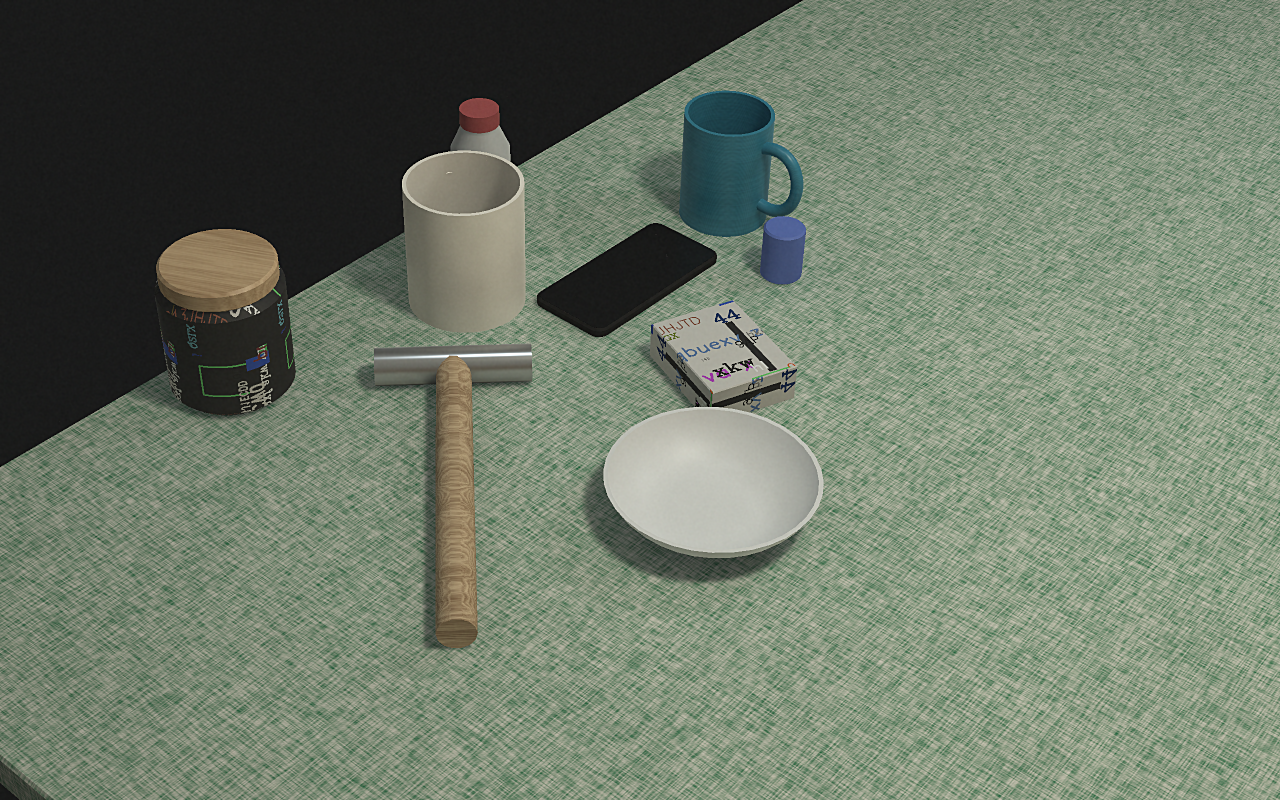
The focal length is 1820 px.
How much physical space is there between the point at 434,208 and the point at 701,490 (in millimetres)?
321

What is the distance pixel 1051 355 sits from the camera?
4.394 ft

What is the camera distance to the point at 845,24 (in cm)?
173.5

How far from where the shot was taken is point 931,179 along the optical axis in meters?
1.524

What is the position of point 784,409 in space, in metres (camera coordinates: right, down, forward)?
(0.102, 0.007, 1.281)

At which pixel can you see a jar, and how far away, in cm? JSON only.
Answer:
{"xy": [224, 322], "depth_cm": 120.1}

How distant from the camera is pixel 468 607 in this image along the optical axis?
3.574 ft

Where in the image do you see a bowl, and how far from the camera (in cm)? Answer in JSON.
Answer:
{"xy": [713, 481], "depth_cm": 121.3}

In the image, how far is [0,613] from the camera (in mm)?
1106

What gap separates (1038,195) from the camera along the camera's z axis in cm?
150.9

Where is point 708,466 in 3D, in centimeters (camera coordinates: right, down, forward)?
(4.6, 4.5, 122.4)

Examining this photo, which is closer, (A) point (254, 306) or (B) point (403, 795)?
(B) point (403, 795)

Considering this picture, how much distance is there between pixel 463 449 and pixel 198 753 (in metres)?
0.275

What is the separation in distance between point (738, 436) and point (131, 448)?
409mm

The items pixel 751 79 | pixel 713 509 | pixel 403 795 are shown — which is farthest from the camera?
pixel 751 79

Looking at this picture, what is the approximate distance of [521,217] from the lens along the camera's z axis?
1.314 metres

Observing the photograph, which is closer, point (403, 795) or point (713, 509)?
point (403, 795)

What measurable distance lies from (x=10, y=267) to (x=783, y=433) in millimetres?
1702

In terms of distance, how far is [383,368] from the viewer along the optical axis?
1.270 m
